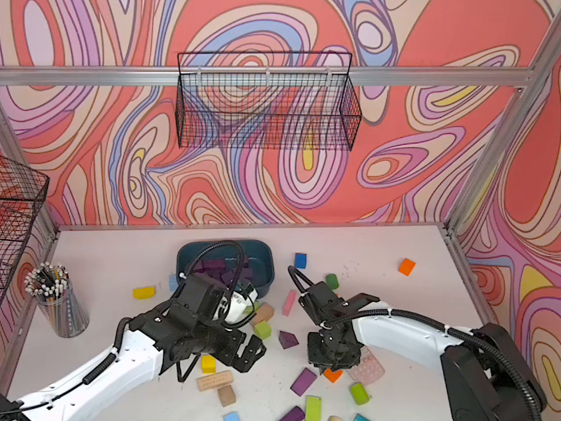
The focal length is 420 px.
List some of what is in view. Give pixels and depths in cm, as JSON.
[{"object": "purple brick", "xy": [306, 378], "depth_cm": 92.6}, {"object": "purple long brick", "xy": [295, 414], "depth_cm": 86.1}, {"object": "natural wood long block", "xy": [223, 378], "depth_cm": 92.1}, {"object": "natural wood small block", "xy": [227, 396], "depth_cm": 88.4}, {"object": "green cylinder near calculator", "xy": [358, 391], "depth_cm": 89.2}, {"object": "pen holder cup", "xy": [50, 286], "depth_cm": 86.7}]
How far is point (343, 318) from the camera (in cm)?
67.8
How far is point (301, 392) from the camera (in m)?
0.913
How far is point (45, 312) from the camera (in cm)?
93.0
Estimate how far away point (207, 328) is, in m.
0.692
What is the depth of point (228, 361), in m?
0.723
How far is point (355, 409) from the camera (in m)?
0.889
